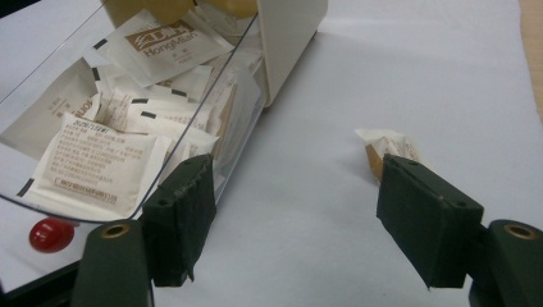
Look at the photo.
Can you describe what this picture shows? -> A dark gripper is open over a white surface near a small crumpled packet, with a clear-fronted container full of printed paper packets to the left.
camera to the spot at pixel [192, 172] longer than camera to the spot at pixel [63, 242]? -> No.
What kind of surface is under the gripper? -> A plain white surface
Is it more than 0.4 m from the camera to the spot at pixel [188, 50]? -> No.
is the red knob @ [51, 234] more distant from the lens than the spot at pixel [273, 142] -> No.
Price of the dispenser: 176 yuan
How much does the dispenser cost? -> The dispenser costs 176 yuan.
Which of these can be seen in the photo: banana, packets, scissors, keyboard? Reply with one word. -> Packets
